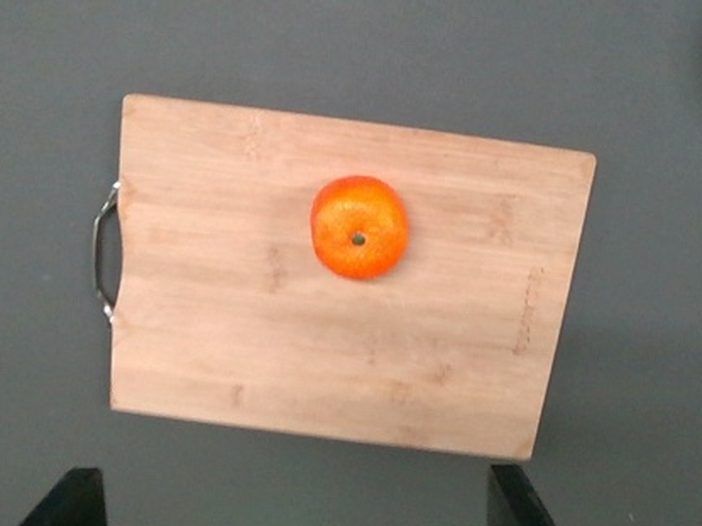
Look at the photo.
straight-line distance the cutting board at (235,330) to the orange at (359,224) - 13.8 cm
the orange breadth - 6.2 cm
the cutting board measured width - 32.2 cm
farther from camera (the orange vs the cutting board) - the cutting board
